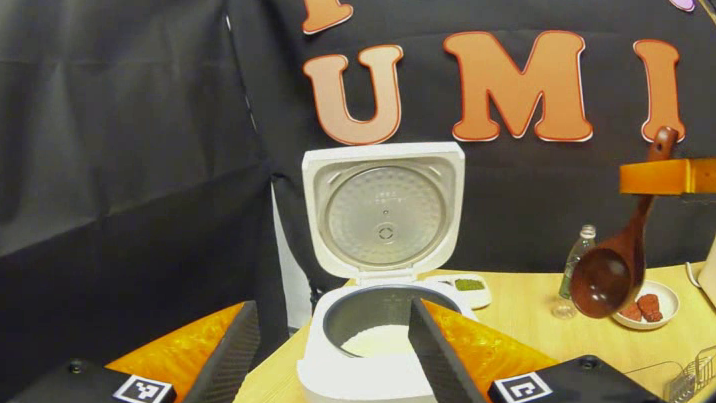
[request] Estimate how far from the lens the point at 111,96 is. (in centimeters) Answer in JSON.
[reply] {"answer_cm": 54.0}
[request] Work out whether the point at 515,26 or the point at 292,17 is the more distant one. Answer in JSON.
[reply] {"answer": "point at 292,17"}
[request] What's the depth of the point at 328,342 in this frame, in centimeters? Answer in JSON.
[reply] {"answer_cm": 39.5}
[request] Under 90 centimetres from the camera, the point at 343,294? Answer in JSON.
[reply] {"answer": true}
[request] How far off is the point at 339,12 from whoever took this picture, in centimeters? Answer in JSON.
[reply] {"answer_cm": 79.5}
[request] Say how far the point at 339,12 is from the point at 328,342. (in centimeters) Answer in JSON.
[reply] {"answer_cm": 94.2}
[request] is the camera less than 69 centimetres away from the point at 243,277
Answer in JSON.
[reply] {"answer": false}
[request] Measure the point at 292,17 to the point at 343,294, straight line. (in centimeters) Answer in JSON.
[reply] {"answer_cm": 94.8}
